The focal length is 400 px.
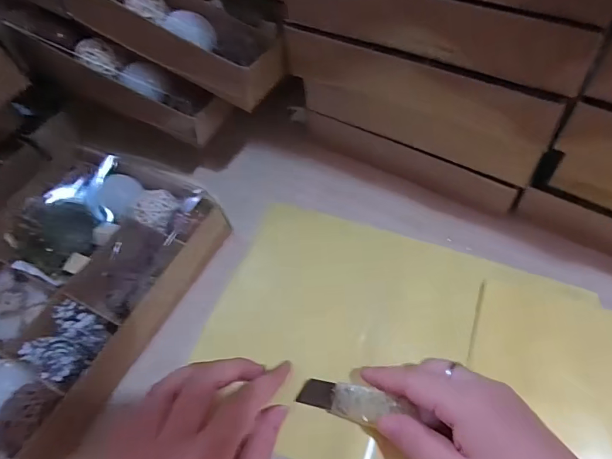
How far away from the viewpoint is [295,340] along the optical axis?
1.018 ft

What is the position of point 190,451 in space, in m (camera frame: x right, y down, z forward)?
(-0.062, 0.124, 0.230)

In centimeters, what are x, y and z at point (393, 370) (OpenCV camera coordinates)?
(5.7, 9.1, 24.8)

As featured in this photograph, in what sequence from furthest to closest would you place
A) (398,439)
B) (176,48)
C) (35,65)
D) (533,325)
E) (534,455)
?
(35,65) → (176,48) → (533,325) → (398,439) → (534,455)

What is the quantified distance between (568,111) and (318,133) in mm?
223

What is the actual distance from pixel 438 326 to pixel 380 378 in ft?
0.242

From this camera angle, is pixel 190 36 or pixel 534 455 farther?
pixel 190 36

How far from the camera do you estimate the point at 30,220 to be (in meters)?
0.350

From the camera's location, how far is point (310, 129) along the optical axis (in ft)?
1.320

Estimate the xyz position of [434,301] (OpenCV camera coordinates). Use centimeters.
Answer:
(10.3, 5.7, 30.7)

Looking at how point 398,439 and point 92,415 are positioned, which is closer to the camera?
point 398,439

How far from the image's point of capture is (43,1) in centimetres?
35.4

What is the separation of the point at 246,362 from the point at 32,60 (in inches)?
12.29

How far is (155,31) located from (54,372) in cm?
24.3

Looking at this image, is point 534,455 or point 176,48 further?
point 176,48

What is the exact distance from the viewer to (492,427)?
0.191 metres

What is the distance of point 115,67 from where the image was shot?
354 millimetres

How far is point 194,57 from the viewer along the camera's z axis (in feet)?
1.025

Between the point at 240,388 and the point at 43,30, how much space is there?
1.096ft

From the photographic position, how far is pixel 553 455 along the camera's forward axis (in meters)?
0.183

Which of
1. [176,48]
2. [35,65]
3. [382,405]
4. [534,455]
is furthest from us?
[35,65]

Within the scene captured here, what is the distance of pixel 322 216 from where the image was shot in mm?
357

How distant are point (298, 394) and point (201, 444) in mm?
74
